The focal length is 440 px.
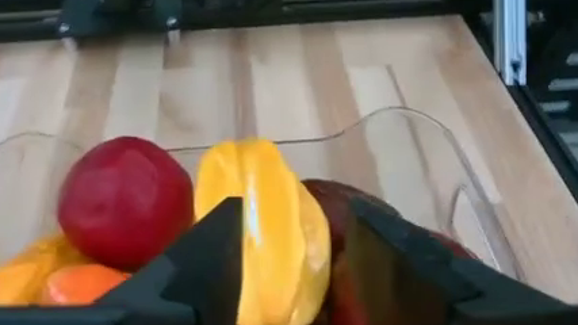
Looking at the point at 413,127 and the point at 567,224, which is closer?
the point at 567,224

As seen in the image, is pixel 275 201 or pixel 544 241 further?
pixel 544 241

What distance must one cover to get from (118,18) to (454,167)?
0.336m

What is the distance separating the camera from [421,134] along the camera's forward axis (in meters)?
0.371

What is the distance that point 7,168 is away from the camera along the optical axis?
333 mm

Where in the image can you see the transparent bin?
(417, 148)

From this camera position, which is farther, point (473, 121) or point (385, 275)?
point (473, 121)

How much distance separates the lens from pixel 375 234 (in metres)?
0.087

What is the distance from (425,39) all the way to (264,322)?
1.180ft

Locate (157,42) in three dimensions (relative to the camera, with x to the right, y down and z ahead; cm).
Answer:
(-13.3, -12.1, 42.9)

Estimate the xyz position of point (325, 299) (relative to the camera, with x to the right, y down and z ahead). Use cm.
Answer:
(1.6, 6.0, 19.9)

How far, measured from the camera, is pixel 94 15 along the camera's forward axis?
16.29 inches

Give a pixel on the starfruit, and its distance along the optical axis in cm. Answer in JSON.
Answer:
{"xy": [263, 229], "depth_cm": 18.4}

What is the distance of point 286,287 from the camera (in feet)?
0.583

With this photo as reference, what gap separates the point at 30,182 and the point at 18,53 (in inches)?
6.67

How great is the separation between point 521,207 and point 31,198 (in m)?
0.363

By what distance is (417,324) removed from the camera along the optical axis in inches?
2.86

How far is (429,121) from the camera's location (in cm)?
37.9

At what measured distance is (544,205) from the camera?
1.099ft
